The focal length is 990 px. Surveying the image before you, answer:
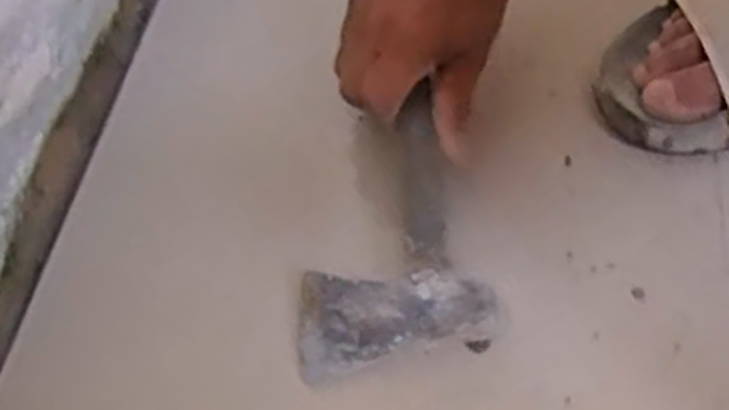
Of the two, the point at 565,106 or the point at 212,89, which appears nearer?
the point at 565,106

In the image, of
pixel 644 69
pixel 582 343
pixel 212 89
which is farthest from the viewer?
pixel 212 89

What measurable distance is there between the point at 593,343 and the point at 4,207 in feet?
0.92

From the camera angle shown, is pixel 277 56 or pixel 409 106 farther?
pixel 277 56

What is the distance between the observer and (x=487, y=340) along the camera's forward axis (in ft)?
1.53

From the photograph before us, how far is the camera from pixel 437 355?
46.8 centimetres

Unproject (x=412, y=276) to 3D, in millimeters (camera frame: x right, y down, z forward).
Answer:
(23, 34, 469)

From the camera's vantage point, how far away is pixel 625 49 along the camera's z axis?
56.6cm

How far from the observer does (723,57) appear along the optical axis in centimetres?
51.0

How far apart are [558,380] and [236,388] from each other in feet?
0.50

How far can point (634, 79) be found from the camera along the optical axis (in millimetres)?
554

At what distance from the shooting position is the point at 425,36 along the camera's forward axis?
49.6 cm

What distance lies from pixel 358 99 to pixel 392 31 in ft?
0.14

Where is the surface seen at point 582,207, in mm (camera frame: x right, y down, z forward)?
(115, 1, 516)

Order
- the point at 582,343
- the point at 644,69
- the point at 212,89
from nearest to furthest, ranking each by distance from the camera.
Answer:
1. the point at 582,343
2. the point at 644,69
3. the point at 212,89

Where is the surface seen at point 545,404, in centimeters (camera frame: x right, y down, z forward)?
(8.3, 9.2, 45.0)

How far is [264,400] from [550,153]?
20.3cm

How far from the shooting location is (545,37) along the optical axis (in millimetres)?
601

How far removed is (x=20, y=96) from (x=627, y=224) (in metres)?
0.30

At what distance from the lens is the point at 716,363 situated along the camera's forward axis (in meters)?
0.45

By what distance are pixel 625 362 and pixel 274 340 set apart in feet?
0.57

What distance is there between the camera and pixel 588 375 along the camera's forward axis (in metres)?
0.46

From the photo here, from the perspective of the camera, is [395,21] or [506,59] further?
[506,59]
